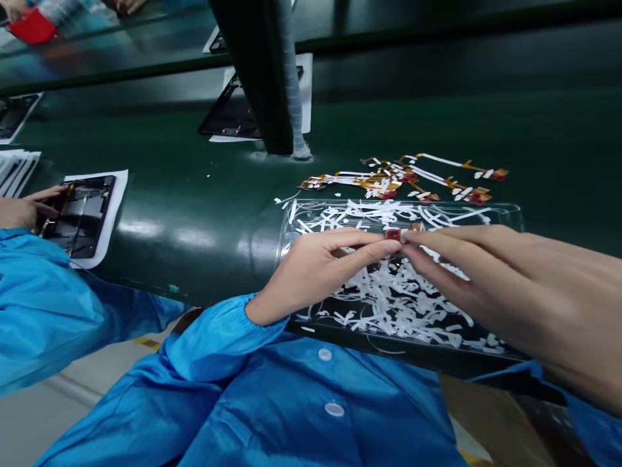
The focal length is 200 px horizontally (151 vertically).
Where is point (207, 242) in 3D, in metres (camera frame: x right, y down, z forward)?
(-0.171, 0.020, 0.308)

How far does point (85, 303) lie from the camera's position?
0.705ft

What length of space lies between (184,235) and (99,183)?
0.292m

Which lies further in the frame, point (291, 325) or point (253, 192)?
point (253, 192)

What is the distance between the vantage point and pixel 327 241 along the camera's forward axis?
18.3 cm

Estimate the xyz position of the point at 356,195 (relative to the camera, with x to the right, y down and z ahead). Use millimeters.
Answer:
(64, -75, 328)

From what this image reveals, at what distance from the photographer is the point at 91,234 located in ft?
1.059

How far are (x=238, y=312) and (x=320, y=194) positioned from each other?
0.245 meters

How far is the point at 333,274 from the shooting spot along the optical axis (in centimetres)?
17.8

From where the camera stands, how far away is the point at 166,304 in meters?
0.474

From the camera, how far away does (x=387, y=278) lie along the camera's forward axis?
0.282m

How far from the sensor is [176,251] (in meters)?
0.305

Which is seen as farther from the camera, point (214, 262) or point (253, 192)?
point (253, 192)

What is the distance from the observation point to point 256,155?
0.353 meters

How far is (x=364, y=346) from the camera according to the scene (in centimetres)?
26.5

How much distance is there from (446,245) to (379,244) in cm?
4.6

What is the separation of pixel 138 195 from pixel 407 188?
0.486 m

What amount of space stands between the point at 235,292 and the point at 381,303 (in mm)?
199

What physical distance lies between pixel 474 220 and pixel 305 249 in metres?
0.246

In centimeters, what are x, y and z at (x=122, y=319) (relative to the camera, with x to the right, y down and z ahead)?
(-40.4, 24.9, 35.3)
